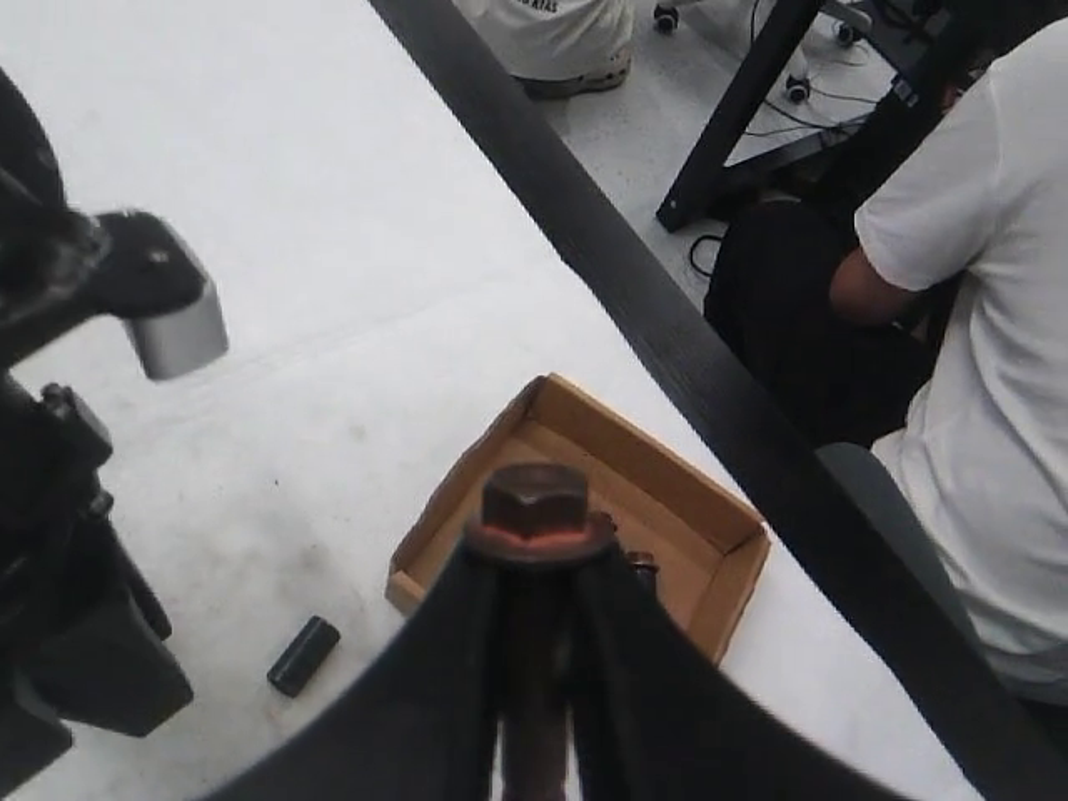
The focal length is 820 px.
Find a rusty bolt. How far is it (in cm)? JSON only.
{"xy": [528, 499], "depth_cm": 10.3}
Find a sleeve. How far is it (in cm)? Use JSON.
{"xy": [928, 221], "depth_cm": 66.7}
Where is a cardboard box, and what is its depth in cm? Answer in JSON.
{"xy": [706, 538], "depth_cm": 48.5}
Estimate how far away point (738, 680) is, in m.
0.454
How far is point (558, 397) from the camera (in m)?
0.490
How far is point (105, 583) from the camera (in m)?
0.222
